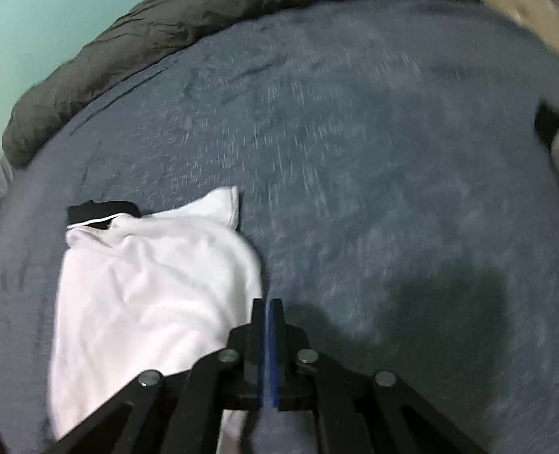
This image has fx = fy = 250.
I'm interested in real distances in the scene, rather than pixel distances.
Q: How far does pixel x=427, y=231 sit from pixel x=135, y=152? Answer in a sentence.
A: Measured in 3D, the distance from pixel x=135, y=152 to pixel x=427, y=231 is 35.1cm.
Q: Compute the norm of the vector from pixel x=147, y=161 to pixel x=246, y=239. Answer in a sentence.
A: Pixel x=246, y=239 lies at a distance from pixel x=147, y=161 of about 19.3cm.
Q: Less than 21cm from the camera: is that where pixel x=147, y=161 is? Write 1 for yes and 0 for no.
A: 0
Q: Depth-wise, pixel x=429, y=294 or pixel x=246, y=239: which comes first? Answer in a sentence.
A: Comparing pixel x=429, y=294 with pixel x=246, y=239, the nearer to the camera is pixel x=429, y=294.
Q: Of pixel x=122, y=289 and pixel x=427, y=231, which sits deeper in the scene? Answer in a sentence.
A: Measured from the camera, the farther of pixel x=122, y=289 and pixel x=427, y=231 is pixel x=122, y=289.
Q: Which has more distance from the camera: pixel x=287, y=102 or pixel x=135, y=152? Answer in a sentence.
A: Seen from the camera, of pixel x=135, y=152 and pixel x=287, y=102 the further one is pixel x=135, y=152.
